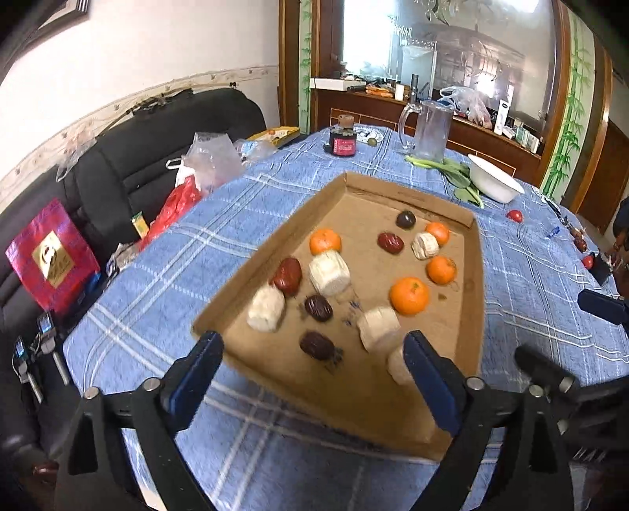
Depth of the wrinkled dark date at (287, 279) from the viewer? Reply in plain English. Answer: Roughly 8 in from the viewpoint.
Can you tell whether the wrinkled dark date at (287, 279) is broader than 2 in? Return a boolean. Answer: False
Not the pixel distance, the real one: how far is the wrinkled dark date at (287, 279) from the shallow cardboard tray at (357, 398)? Reply in plain English. Answer: The distance is about 5 in.
